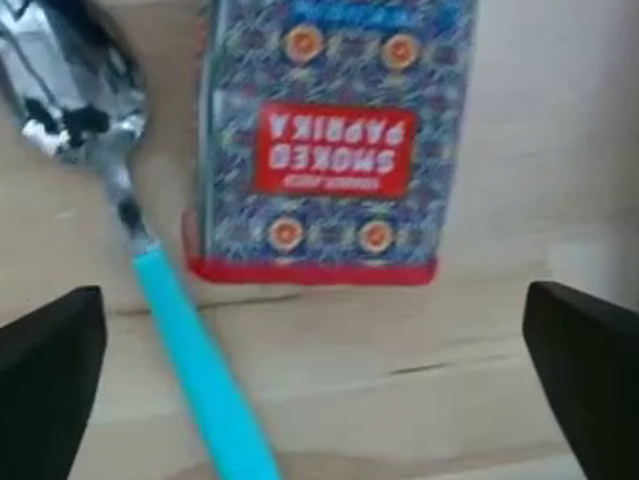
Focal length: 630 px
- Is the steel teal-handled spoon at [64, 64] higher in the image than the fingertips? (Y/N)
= Y
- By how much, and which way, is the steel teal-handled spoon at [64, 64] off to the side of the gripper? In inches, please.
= 2.5 left
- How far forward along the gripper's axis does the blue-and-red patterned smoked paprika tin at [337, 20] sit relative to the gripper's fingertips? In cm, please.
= 5.1
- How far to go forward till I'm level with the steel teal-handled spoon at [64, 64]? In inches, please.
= 2.7
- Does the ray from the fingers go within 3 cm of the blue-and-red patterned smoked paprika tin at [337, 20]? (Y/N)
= N
